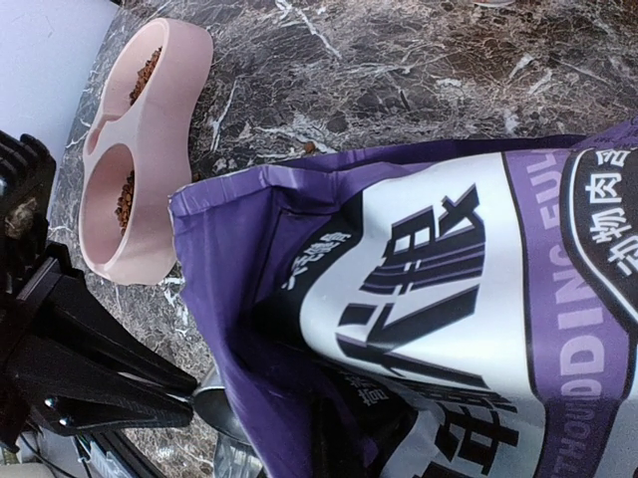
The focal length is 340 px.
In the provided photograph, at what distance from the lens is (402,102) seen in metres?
0.20

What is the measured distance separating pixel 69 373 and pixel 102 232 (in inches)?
10.69

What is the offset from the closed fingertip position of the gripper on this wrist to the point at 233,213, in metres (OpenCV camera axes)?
(-0.026, -0.061, 0.018)

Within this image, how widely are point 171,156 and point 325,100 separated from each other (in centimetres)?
15.1

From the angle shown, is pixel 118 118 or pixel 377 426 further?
pixel 118 118

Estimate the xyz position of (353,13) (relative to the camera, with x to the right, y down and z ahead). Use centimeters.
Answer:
(3.5, -18.0, 22.9)

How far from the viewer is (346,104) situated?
22.4cm

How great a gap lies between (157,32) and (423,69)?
0.30m

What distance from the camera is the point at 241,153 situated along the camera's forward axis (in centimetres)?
26.8

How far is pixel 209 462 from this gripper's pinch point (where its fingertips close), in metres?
0.23

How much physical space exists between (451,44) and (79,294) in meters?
0.26

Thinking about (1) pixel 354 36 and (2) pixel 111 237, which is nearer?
(1) pixel 354 36

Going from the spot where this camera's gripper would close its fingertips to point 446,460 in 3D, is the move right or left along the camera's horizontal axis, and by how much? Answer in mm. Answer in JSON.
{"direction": "right", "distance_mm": 38}

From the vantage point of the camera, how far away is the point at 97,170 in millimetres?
318

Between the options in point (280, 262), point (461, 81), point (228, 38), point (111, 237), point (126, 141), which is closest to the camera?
point (280, 262)

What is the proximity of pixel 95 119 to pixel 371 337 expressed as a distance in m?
0.42

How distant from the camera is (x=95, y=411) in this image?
128mm

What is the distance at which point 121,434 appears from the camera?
68 mm

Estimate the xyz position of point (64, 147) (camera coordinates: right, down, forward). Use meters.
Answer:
(-0.491, -0.183, 0.546)

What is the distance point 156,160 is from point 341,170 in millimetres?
222

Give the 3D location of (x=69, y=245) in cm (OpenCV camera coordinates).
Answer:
(-38.4, 0.9, 45.4)

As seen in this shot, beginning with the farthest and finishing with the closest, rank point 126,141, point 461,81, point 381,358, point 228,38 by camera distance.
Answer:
point 228,38 > point 126,141 > point 461,81 > point 381,358

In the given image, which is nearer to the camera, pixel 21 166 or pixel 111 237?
pixel 21 166

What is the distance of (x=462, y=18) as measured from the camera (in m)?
0.18

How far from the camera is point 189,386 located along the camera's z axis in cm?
13.3

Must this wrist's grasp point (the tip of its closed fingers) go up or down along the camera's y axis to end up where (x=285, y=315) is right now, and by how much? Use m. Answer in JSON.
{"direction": "up", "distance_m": 0.033}

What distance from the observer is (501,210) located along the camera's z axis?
0.203 feet
